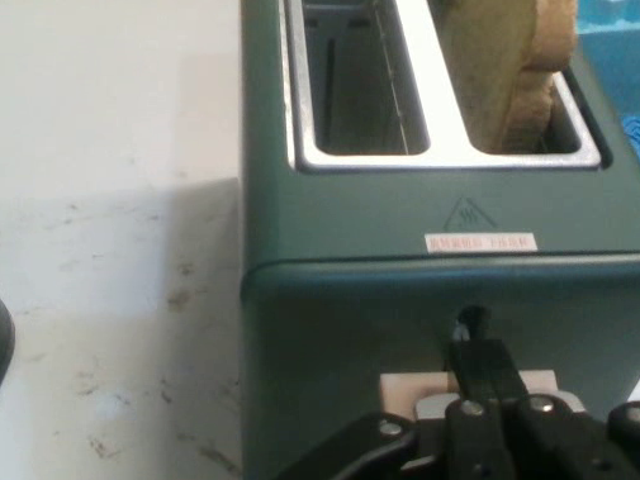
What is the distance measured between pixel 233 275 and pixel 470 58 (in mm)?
175

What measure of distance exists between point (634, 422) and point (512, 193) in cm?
10.4

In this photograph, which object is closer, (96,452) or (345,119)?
(96,452)

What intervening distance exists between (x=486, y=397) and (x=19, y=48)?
0.49 m

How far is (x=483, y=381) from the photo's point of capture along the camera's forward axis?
6.08 inches

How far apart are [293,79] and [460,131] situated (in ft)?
0.20

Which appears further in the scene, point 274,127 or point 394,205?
point 274,127

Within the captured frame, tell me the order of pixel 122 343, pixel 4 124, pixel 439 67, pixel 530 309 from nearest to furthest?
pixel 530 309, pixel 439 67, pixel 122 343, pixel 4 124

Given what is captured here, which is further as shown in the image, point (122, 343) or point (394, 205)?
point (122, 343)

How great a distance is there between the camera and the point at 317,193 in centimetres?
22.2

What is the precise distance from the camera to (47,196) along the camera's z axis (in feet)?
1.46

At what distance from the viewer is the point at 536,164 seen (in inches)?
9.23

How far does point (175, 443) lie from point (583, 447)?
251mm

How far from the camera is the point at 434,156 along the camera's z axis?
235 mm

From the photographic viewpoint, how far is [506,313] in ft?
0.70

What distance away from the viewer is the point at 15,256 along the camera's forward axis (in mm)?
411

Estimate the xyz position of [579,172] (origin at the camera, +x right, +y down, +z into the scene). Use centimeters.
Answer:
(7.9, -2.1, 23.3)

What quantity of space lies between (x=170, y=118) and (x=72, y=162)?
70 mm

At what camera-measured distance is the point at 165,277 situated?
1.331ft

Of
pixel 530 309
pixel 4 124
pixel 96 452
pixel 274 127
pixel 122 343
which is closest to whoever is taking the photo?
pixel 530 309

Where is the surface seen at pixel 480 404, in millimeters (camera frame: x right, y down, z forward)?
(29, 30, 137)

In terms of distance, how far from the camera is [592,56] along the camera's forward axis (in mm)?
1068

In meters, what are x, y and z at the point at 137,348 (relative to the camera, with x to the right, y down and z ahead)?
(-0.088, 0.053, 0.373)
